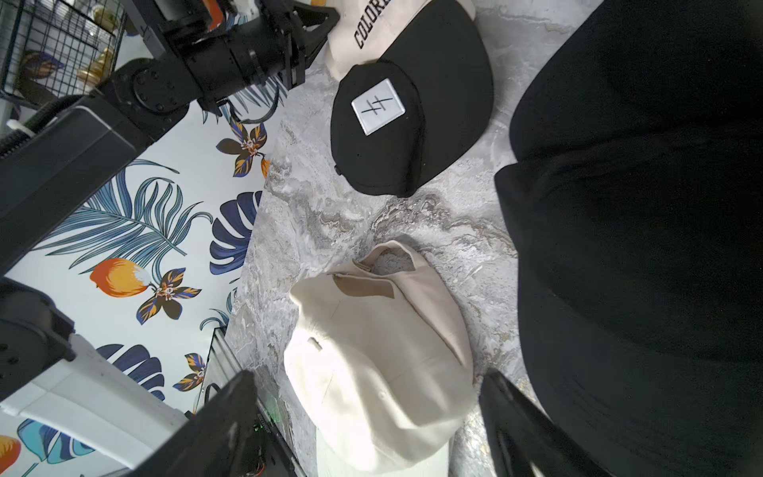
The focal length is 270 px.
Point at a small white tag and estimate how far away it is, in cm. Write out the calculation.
Position in the image: (377, 106)
Edge pixels: (357, 118), (397, 95)
Span in the image = sqrt((397 - 357)**2 + (118 - 95)**2) = 46 px
Physical span ~ 5.1 cm
Depth = focal length * physical span / span in the image = 270 * 5.1 / 46 = 29.9 cm
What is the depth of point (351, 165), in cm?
33.7
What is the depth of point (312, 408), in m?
0.25
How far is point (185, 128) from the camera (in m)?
0.53
